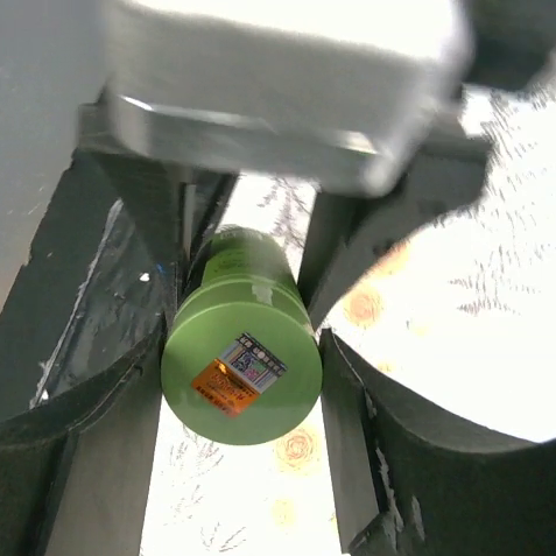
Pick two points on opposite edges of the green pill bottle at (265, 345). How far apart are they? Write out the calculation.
True size: about 4.5 cm
Edges: (176, 316), (321, 364)
Size in the image = sqrt((321 - 176)^2 + (364 - 316)^2) = 153 px
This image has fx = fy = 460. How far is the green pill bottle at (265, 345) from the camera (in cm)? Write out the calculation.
Distance from the camera = focal length * true size / size in the image = 460 * 4.5 / 153 = 13.5 cm
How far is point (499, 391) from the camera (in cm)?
29.0
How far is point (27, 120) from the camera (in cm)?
36.6
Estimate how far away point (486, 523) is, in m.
0.051
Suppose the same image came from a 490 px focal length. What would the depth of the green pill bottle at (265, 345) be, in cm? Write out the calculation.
Distance from the camera = focal length * true size / size in the image = 490 * 4.5 / 153 = 14.4 cm
